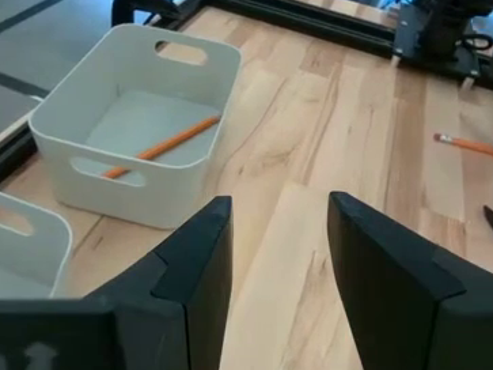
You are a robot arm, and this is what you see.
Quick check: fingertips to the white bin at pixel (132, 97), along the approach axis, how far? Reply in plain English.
15.1 inches ahead.
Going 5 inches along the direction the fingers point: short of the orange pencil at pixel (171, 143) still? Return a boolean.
true
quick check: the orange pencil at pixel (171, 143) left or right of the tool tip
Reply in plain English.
Left, that's it.
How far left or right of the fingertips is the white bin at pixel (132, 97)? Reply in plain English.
About 5.1 inches to the left.
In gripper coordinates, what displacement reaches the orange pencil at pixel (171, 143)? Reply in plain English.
It's 3.0 inches to the left, 4.0 inches down and 12.4 inches forward.
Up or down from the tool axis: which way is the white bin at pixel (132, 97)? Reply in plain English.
To aim directly at the white bin at pixel (132, 97), the end effector must shift, in its own frame, down.
